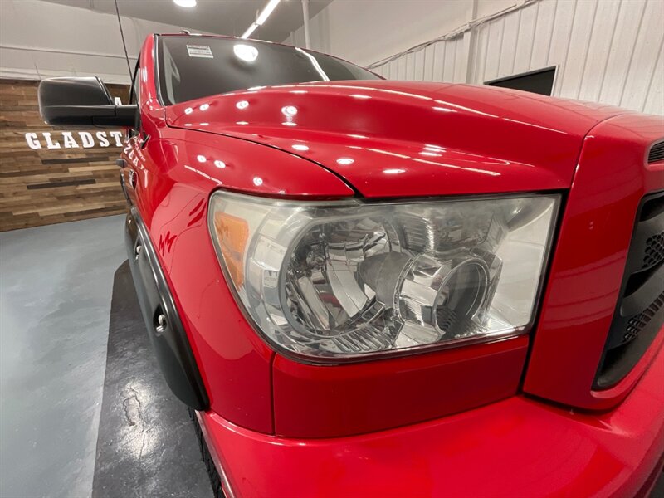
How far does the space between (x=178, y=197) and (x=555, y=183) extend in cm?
63

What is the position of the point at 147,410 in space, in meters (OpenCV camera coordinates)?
(-0.79, 0.69, 1.31)

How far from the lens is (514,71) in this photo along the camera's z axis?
10.8 ft

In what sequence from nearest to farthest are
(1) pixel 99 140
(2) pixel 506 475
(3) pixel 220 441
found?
(2) pixel 506 475, (3) pixel 220 441, (1) pixel 99 140

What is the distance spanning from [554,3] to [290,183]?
388 cm

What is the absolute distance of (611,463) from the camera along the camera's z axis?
42cm

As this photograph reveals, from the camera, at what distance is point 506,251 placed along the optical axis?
0.44m

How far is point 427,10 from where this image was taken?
404 cm

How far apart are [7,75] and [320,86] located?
6974 mm

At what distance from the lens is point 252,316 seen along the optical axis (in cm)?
42

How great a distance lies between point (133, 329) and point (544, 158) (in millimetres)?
2229

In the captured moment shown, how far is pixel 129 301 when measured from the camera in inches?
88.6

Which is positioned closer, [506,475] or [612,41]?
[506,475]

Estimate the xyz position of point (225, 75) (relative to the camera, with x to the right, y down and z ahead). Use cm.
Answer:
(-44, -72, 127)

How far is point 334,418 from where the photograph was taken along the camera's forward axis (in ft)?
1.37

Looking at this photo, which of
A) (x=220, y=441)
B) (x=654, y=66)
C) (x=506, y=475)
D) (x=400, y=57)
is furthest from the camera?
(x=400, y=57)

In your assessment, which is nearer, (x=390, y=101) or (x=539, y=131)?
(x=539, y=131)

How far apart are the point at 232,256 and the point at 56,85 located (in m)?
1.17

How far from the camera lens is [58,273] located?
290cm

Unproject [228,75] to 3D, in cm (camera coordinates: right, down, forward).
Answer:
(-43, -72, 127)

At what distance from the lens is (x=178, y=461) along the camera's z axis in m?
1.09

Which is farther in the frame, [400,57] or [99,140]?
[99,140]

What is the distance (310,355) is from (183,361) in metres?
0.28
